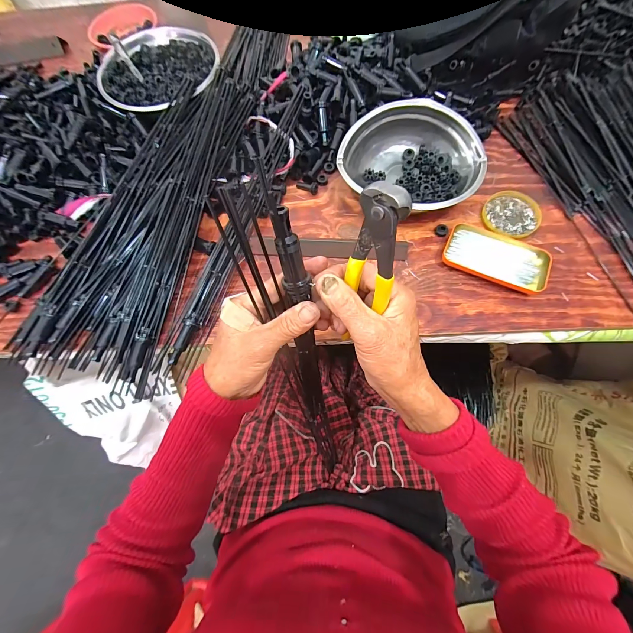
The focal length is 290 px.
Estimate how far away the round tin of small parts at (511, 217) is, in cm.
46.4
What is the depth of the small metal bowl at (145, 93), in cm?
56.0
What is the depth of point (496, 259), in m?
0.427
